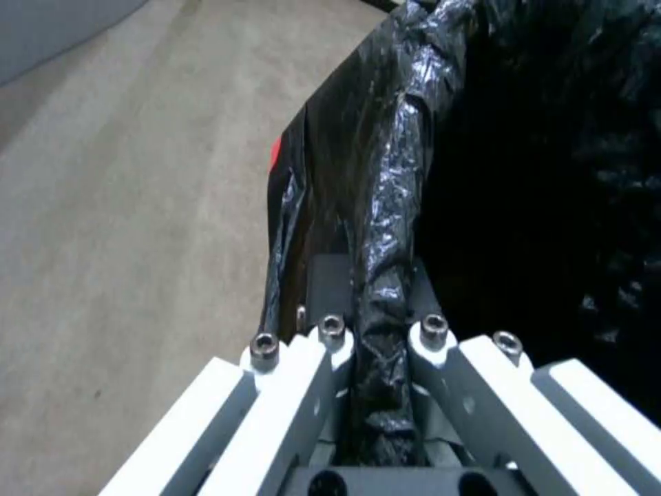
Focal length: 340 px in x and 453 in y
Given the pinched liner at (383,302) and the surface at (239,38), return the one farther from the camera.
surface at (239,38)
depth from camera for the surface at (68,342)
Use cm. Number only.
43.6
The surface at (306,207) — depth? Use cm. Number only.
16.2
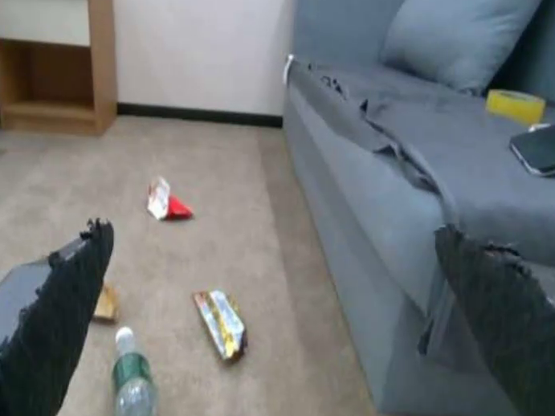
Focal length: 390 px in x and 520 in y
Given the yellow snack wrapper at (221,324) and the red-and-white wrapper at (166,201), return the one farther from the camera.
red-and-white wrapper
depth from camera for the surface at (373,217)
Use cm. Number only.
65.6
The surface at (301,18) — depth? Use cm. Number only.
174.1
